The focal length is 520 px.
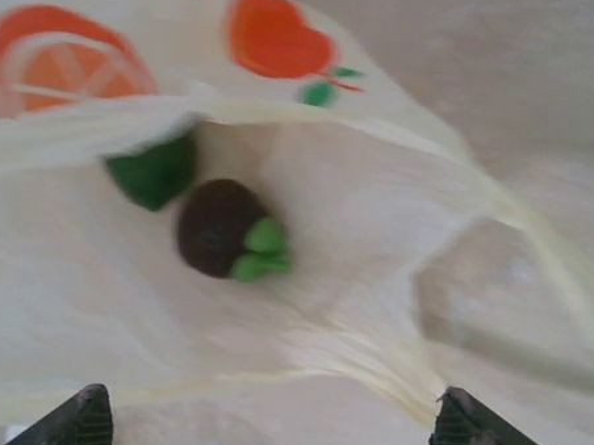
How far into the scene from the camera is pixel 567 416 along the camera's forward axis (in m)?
0.22

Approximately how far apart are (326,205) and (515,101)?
0.11m

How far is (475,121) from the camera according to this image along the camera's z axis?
0.26 meters

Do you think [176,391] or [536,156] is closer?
[536,156]

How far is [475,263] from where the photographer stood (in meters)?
0.25

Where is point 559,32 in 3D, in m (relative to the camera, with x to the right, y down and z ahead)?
(0.120, -0.087, 0.244)

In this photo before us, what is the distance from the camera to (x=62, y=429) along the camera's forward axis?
7.1 centimetres

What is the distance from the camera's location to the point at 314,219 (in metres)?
0.31

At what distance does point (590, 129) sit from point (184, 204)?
8.35 inches

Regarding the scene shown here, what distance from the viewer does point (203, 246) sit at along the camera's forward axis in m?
0.29

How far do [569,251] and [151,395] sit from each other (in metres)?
0.30

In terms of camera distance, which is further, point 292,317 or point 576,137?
point 292,317

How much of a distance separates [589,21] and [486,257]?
0.373ft

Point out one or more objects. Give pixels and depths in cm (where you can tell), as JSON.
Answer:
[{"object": "dark purple fruit", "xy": [224, 227], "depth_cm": 29.0}, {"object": "plastic bag", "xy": [13, 284]}]

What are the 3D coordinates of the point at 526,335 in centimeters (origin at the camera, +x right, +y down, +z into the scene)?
(10.3, 5.1, 23.6)

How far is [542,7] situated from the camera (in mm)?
250

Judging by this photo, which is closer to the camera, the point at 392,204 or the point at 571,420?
the point at 571,420

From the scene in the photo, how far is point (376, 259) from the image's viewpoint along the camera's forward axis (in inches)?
11.23
